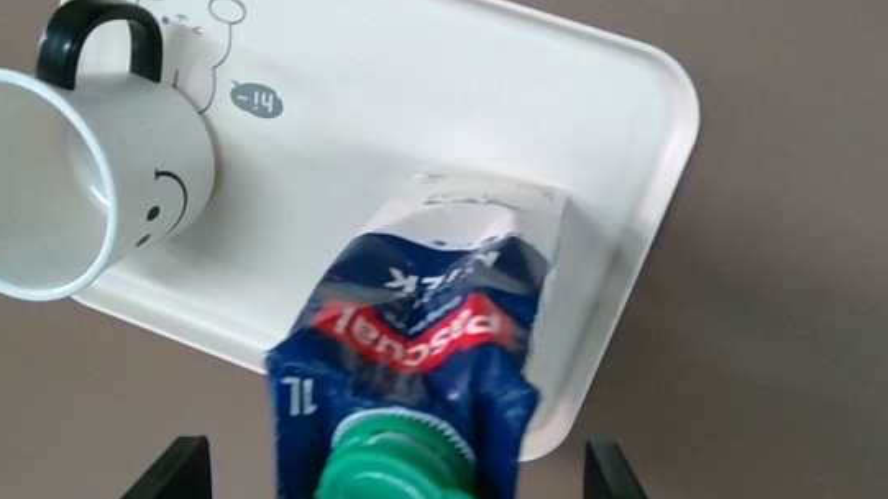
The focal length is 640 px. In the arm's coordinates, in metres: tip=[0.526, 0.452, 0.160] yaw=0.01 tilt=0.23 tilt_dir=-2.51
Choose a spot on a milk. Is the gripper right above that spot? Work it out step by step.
Milk: pixel (407, 353)
Where the gripper would land: (403, 457)
Error right in the picture ≈ 0.001 m
Error up in the picture ≈ 0.028 m
Picture right, in the arm's axes = (cos(yaw), sin(yaw)) = (cos(0.01), sin(0.01)) = (1.000, 0.010)
Picture up, in the arm's axes = (-sin(yaw), cos(yaw)) = (-0.010, 1.000)
Move = error right · picture right + error up · picture up = 0.001 · (1.000, 0.010) + 0.028 · (-0.010, 1.000) = (0.001, 0.028) m
New position = tip + move = (0.526, 0.452) + (0.001, 0.028) = (0.527, 0.480) m
Distance to move = √(0.001² + 0.028²) = 0.028 m
Lined up (within 0.02 m)? 0.028 ≥ 0.02, so no
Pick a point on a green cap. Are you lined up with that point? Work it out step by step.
Green cap: pixel (404, 496)
Where the gripper would land: (403, 457)
Error right in the picture ≈ 0.009 m
Error up in the picture ≈ 0.016 m (as if seen from straight overhead; perspective puts the point's pixel below the landing spot)
Picture right, in the arm's axes = (cos(yaw), sin(yaw)) = (cos(0.01), sin(0.01)) = (1.000, 0.010)
Picture up, in the arm's axes = (-sin(yaw), cos(yaw)) = (-0.010, 1.000)
Move = error right · picture right + error up · picture up = 0.009 · (1.000, 0.010) + 0.016 · (-0.010, 1.000) = (0.009, 0.016) m
New position = tip + move = (0.526, 0.452) + (0.009, 0.016) = (0.535, 0.468) m
Distance to move = √(0.009² + 0.016²) = 0.018 m
Lined up (within 0.02 m)? 0.018 < 0.02, so yes
